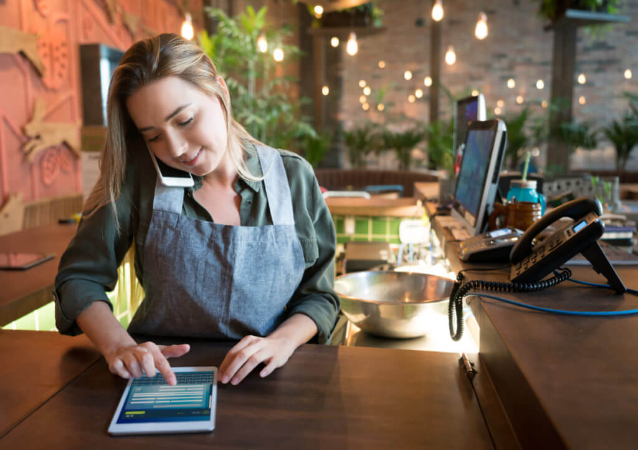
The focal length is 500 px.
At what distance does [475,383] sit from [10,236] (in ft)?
7.34

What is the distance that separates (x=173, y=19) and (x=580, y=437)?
25.4 feet

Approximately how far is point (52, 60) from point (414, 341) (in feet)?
15.7

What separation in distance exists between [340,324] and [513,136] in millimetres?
5456

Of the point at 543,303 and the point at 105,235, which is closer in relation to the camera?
the point at 543,303

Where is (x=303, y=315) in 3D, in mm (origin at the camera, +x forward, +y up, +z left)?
(1163, -210, 37)

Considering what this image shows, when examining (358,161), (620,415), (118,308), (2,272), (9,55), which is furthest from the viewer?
(358,161)

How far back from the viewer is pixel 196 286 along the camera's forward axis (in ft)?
3.75

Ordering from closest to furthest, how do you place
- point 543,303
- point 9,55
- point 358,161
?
point 543,303
point 9,55
point 358,161

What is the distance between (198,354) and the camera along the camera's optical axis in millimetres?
1004

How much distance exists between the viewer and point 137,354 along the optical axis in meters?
0.89

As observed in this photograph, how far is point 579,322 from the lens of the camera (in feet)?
2.81

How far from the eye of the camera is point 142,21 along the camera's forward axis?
6359mm

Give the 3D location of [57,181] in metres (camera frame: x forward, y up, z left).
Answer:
(4.93, 0.43, 2.58)

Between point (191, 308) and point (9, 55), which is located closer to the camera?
point (191, 308)

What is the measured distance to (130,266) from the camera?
1.30m

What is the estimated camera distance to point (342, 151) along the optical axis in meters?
7.52

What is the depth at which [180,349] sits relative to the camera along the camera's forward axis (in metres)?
0.92

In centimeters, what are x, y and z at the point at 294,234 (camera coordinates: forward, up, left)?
(121, -2, 6)

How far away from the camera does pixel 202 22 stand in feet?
25.6

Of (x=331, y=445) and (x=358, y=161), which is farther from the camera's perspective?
(x=358, y=161)

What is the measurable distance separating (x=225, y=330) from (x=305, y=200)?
1.21ft

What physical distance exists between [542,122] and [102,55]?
18.0ft
